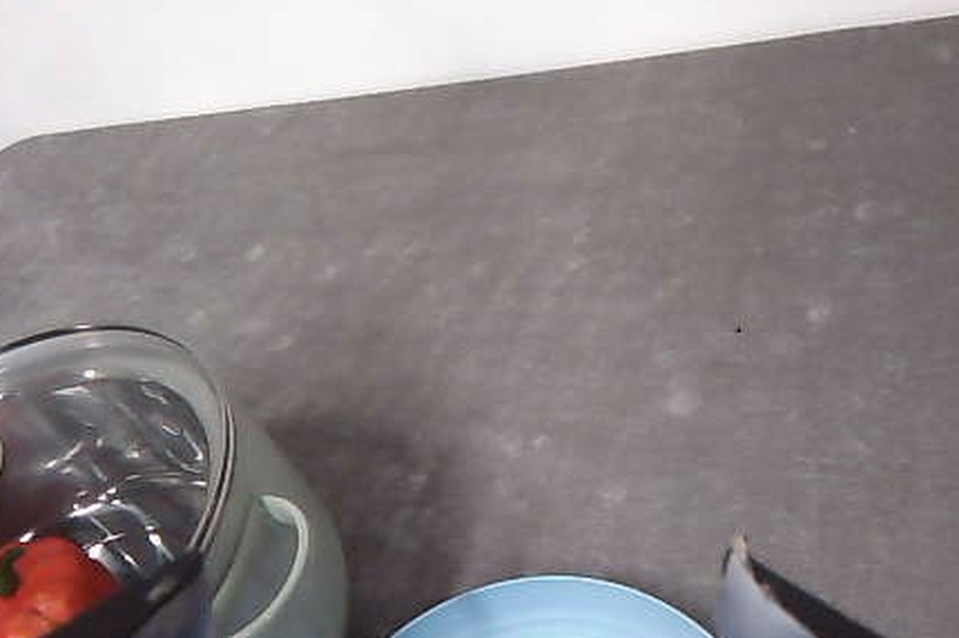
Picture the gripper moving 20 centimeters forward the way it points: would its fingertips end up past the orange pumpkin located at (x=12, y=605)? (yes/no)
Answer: no
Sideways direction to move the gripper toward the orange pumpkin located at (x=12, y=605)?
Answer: left
